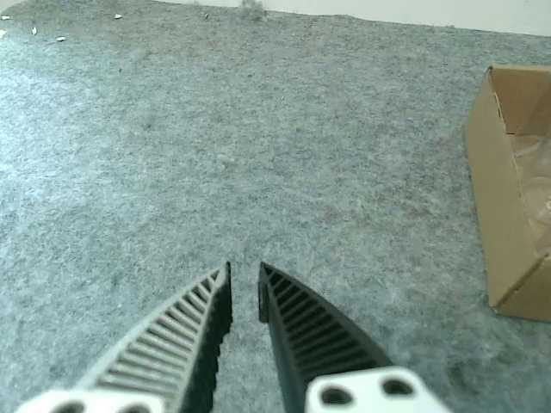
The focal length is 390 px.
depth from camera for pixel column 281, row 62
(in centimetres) 33.4 centimetres.
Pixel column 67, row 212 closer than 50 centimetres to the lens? Yes.
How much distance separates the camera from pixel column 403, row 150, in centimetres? 26.8 centimetres.
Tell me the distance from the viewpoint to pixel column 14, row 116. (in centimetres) 30.8 centimetres.
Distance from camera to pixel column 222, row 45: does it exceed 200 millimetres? Yes.
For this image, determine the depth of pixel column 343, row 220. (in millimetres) 235 millimetres.
